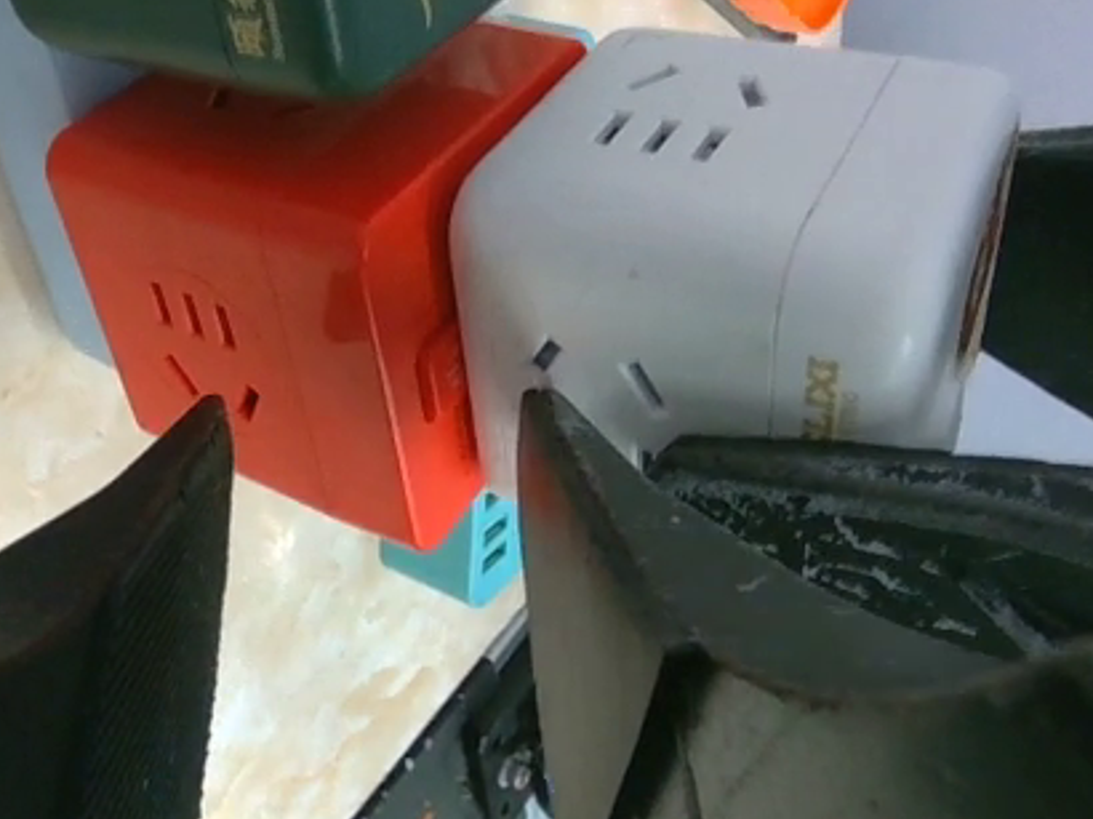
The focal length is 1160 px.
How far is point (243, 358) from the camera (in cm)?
16.2
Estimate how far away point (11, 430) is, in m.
0.213
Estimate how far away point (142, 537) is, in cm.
9.4
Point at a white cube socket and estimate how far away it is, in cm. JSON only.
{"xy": [726, 225], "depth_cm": 12.7}
